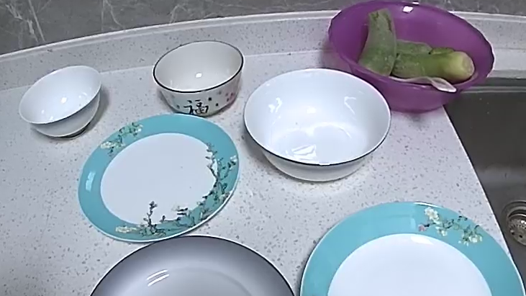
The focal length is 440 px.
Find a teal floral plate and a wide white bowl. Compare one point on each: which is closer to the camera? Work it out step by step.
Teal floral plate: at (161, 176), depth ≈ 51.4 cm
Wide white bowl: at (61, 101), depth ≈ 59.9 cm
Comparison: 51.4 < 59.9
Closer: teal floral plate
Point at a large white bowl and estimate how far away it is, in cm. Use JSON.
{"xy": [317, 124], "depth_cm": 57.3}
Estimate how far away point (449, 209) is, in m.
0.482
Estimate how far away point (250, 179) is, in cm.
51.9
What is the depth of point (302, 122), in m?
0.572
